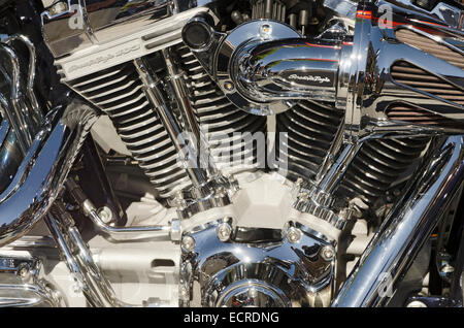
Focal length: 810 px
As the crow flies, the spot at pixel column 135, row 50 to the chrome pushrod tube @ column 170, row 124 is 112 mm.
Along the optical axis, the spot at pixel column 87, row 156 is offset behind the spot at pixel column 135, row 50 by 158 mm.
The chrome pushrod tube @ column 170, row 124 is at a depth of 1083 mm.
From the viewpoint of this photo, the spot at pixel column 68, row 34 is 1024 mm away.
